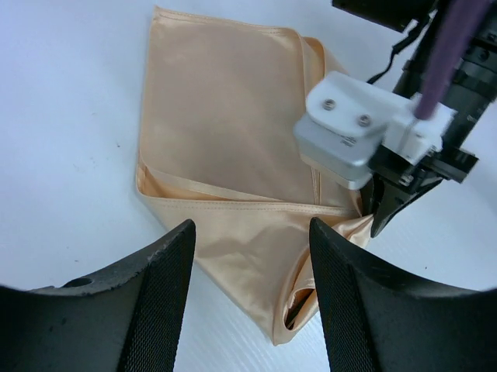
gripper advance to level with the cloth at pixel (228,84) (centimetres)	18.3
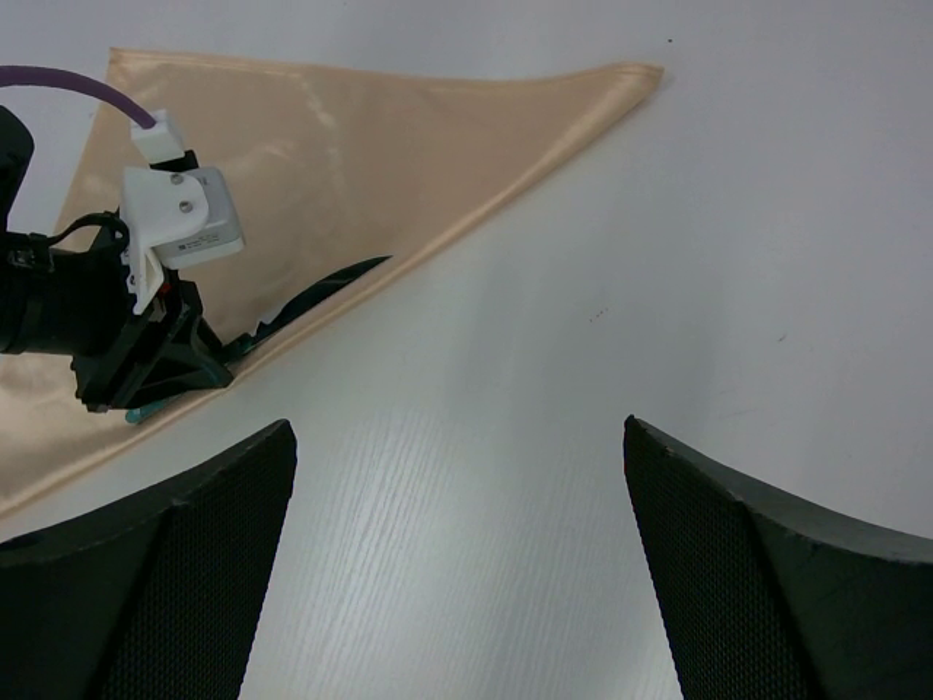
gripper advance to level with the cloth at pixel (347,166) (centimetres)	30.7
